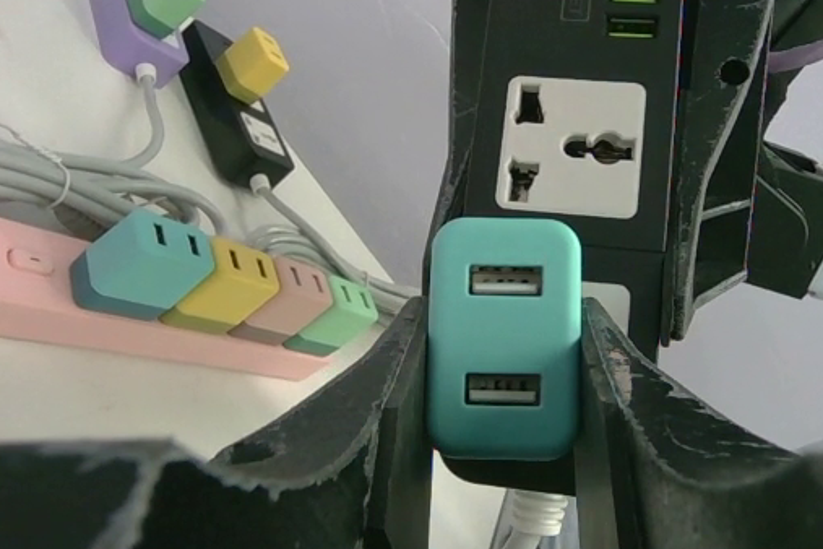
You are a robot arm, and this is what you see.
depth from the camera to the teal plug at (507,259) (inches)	4.6
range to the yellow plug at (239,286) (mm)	342
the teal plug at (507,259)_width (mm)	25
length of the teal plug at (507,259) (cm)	3.9
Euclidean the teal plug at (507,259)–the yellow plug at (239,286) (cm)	26.3
